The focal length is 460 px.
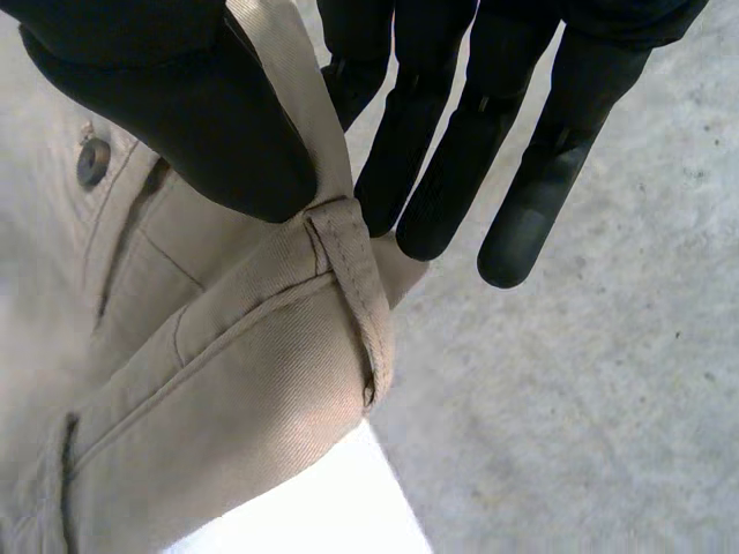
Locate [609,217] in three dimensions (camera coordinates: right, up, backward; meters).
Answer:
(0.324, 0.074, -0.601)

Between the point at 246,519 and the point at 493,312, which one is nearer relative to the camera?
the point at 246,519

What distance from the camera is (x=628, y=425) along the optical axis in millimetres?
574

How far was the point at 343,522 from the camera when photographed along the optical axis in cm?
55.0

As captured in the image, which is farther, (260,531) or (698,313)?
(698,313)

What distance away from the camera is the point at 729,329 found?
1.757ft

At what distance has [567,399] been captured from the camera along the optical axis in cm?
60.8

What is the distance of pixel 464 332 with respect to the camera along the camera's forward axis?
0.68m

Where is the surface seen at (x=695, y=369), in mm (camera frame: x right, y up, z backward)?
(402, -118, -548)

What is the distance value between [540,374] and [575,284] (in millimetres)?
132

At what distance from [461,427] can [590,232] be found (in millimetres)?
331

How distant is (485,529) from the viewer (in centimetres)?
64.3

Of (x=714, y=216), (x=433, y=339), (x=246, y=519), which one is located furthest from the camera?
(x=433, y=339)

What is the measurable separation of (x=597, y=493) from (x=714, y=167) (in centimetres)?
43.6

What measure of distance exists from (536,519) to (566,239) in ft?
1.26

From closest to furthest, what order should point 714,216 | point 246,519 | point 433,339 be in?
point 246,519, point 714,216, point 433,339

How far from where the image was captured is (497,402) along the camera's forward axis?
2.126 ft

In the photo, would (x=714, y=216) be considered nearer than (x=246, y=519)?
No

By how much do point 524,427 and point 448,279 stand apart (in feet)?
0.77

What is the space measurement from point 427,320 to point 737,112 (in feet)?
1.55

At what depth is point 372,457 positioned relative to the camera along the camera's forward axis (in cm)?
68.6

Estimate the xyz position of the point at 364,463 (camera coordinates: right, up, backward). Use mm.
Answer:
(-2, -277, -660)

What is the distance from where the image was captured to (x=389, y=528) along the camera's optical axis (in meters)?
0.62
